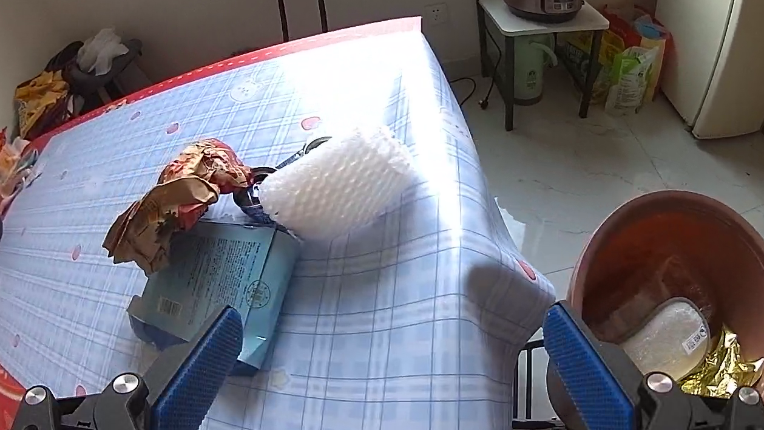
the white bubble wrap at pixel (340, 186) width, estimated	7.0 cm
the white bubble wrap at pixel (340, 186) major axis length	11.8 cm
